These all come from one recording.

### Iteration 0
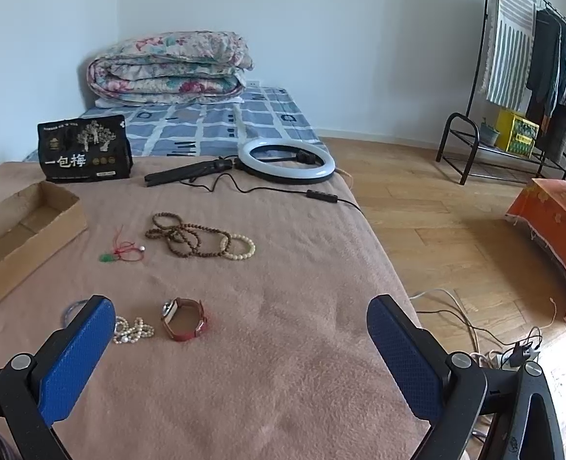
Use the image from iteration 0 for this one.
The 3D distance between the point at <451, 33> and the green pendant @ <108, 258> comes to 224.8 centimeters.

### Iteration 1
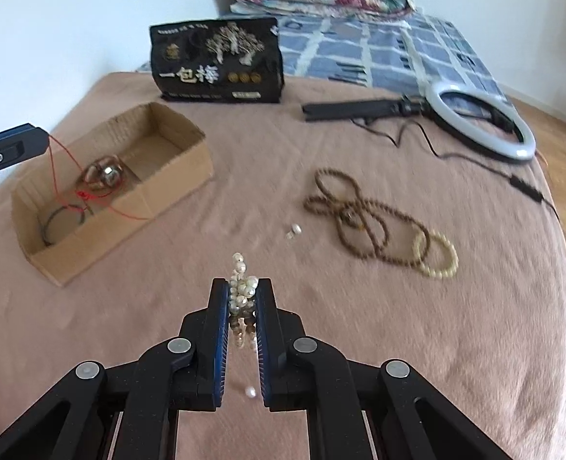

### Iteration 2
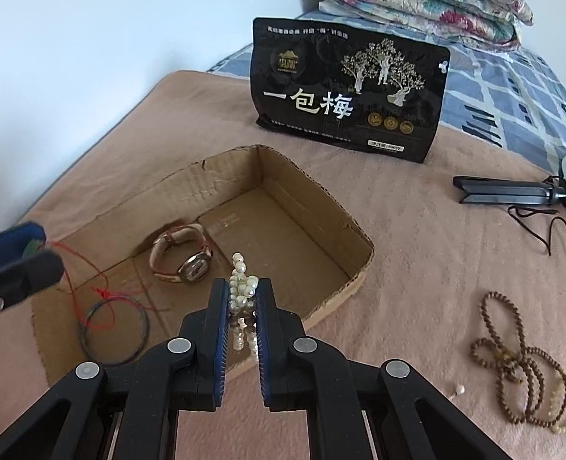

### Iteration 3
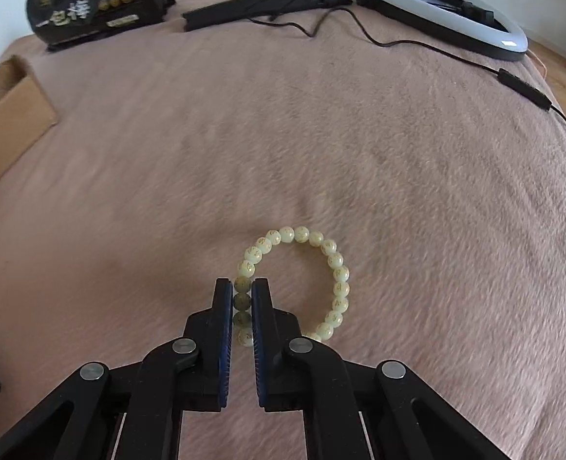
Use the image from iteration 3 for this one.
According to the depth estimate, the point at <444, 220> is 15.3 centimeters from the camera.
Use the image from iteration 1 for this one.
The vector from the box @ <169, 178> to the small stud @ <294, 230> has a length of 15.0 centimeters.
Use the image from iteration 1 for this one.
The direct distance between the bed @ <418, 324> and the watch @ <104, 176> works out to 41.1 centimeters.
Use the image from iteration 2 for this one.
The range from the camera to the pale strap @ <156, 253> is 26.1 centimeters.
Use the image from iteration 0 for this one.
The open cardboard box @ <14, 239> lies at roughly 39.6 centimeters from the camera.
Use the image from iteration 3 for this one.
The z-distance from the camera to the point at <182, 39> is 26.6 centimeters.
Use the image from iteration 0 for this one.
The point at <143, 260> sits 43.3 centimeters from the camera.
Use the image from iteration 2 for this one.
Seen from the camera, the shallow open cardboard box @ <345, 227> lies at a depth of 23.2 centimeters.
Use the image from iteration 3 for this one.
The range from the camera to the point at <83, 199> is 17.2 centimeters.
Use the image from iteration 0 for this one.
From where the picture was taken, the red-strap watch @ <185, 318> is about 36.5 centimeters away.
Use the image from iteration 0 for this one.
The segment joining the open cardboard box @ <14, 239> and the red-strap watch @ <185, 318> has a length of 38.7 centimeters.
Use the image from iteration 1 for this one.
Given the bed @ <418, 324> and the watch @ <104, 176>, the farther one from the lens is the watch.
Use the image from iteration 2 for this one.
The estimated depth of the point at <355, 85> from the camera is 31.1 centimeters.
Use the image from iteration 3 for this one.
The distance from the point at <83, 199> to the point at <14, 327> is 10.5 centimeters.
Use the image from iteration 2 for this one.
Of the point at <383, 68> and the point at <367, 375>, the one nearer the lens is the point at <367, 375>.
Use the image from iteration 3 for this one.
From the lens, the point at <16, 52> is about 34.7 centimeters away.
